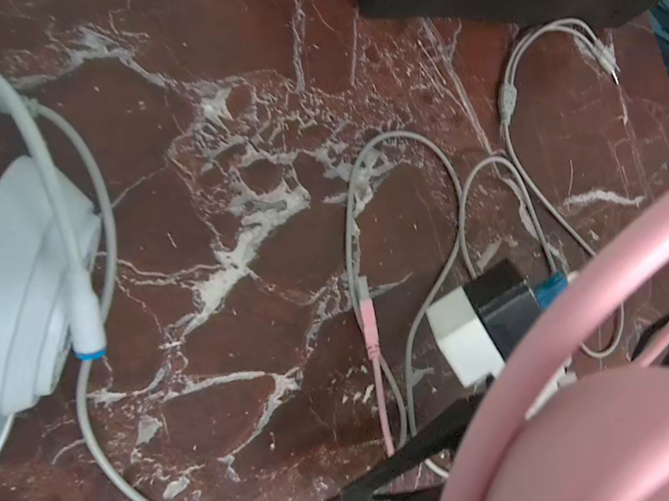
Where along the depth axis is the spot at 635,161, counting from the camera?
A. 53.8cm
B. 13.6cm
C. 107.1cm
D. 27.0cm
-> A.
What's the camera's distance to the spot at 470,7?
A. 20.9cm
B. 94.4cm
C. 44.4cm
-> C.
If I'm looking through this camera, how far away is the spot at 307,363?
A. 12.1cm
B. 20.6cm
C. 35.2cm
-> C.
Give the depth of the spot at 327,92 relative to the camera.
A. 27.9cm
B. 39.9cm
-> B.
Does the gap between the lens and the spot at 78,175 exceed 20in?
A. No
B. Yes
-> A.
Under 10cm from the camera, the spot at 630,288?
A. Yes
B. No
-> A.
